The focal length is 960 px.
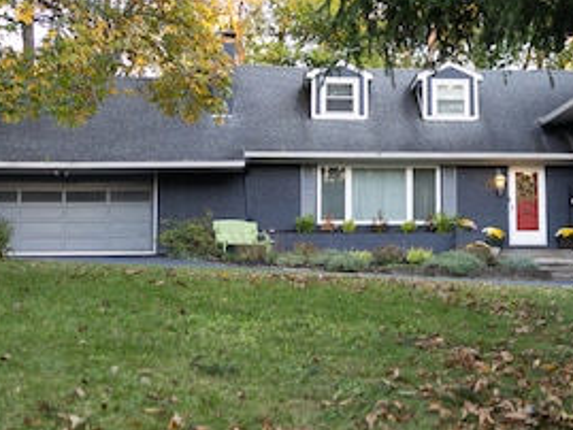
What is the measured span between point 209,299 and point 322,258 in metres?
11.2

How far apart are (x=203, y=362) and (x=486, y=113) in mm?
18921

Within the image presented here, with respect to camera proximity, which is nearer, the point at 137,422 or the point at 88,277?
the point at 137,422

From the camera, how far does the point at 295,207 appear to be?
23173 millimetres

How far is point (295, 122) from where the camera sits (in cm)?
2390

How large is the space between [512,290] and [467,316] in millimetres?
3328

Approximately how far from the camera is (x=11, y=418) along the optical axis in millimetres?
5294

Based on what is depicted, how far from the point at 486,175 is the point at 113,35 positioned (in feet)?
37.2

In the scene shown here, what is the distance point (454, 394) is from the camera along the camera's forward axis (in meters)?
6.08

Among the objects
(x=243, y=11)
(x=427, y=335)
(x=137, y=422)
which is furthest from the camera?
(x=243, y=11)

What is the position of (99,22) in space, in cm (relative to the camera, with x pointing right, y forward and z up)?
(-292, 1535, 304)

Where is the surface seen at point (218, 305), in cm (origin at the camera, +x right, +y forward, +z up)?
(-59, 880, -80)

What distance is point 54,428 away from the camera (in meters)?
5.17

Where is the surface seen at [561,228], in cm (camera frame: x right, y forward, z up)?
(671, 2301, -36)

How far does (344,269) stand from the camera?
1961 centimetres

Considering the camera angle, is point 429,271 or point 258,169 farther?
point 258,169

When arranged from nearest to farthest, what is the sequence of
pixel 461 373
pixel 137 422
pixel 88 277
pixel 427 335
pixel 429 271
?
pixel 137 422 → pixel 461 373 → pixel 427 335 → pixel 88 277 → pixel 429 271

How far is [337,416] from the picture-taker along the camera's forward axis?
560 centimetres

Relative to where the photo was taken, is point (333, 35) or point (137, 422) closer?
point (137, 422)

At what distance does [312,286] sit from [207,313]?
2.68 metres

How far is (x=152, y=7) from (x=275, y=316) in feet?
27.1

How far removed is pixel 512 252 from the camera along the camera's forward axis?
22.1 m

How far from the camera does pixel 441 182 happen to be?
914 inches
